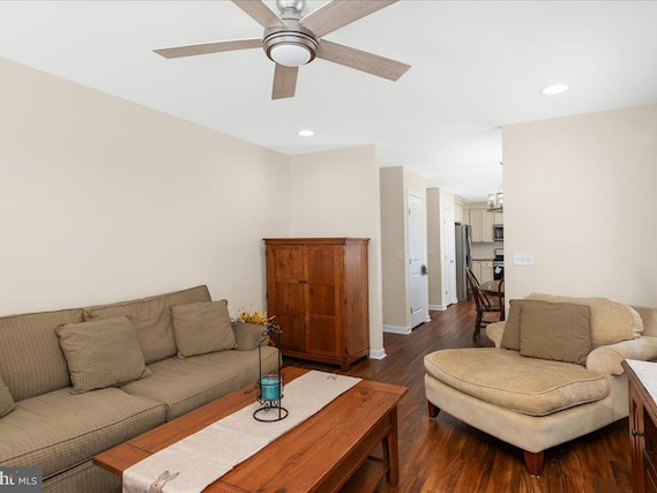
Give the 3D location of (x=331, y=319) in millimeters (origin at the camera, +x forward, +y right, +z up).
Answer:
(3949, 36, -763)

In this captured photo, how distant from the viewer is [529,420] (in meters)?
2.11

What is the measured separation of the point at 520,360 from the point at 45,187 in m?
3.42

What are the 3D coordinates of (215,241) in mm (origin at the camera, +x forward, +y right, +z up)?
(3763, -1127, 45)

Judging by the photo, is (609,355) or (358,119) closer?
(609,355)

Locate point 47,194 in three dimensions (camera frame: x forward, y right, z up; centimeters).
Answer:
(252, -187, 35)

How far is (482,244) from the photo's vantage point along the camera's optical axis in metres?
9.54

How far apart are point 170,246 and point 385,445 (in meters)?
2.37

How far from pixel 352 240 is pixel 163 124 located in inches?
82.5

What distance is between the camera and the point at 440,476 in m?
2.14

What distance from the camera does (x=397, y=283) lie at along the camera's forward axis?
539 cm

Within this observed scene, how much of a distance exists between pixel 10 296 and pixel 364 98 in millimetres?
2744

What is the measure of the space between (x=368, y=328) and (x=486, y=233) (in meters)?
6.21

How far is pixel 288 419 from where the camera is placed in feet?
5.86

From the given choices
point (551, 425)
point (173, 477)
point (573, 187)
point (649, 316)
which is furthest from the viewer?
point (573, 187)

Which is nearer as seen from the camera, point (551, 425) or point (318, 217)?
point (551, 425)

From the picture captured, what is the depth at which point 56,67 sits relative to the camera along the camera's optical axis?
2451 mm

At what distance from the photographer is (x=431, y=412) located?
2.84m

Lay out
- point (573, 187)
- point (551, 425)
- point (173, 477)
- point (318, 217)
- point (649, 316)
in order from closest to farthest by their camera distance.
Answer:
point (173, 477), point (551, 425), point (649, 316), point (573, 187), point (318, 217)

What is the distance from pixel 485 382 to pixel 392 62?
1.91 metres

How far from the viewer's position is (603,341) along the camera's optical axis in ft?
8.70

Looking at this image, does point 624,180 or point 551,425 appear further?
point 624,180

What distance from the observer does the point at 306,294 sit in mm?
4080
